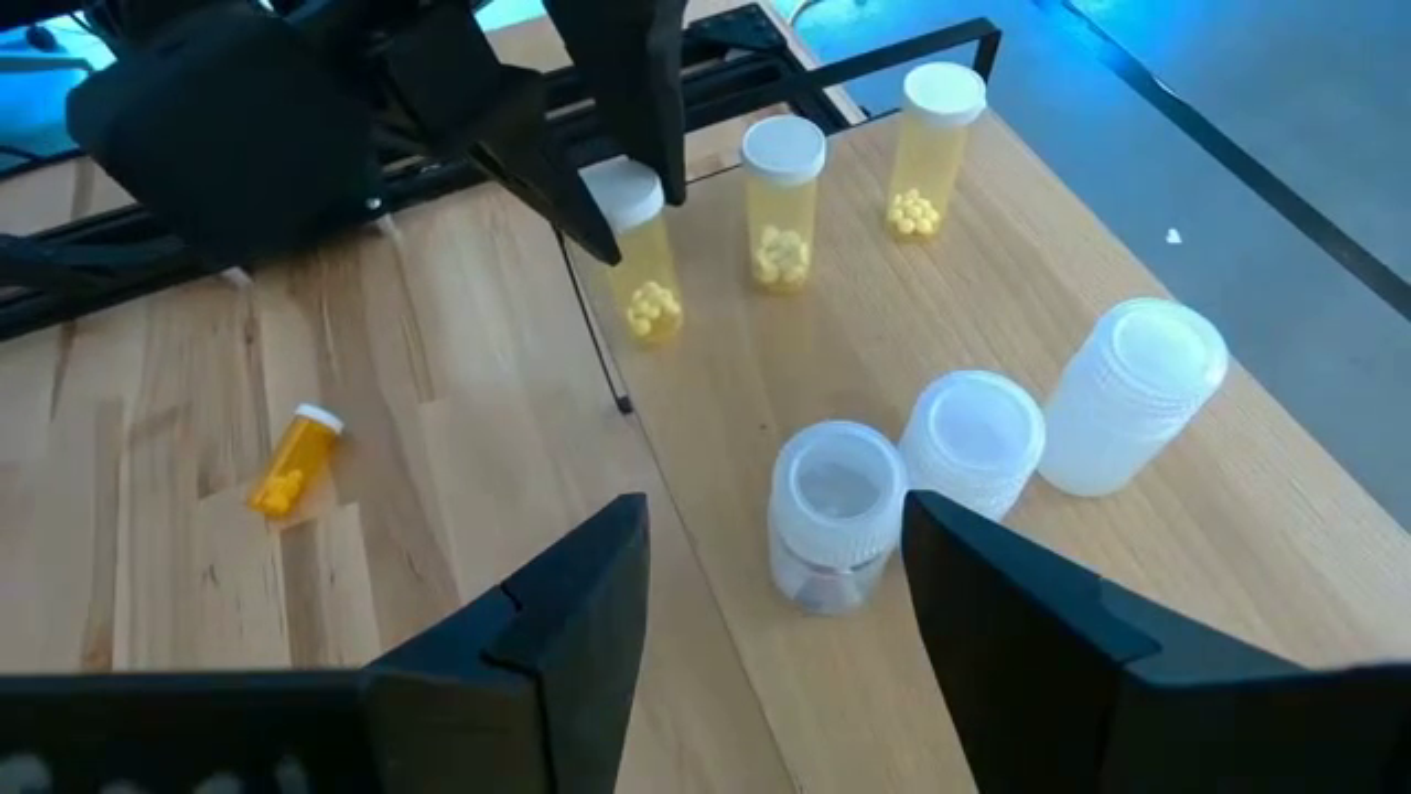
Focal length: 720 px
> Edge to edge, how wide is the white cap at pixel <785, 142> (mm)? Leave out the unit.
26
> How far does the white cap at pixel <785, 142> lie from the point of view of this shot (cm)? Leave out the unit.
22.7
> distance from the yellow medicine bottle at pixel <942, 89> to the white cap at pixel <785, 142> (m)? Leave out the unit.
0.057
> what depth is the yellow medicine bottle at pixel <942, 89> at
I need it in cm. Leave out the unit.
23.6
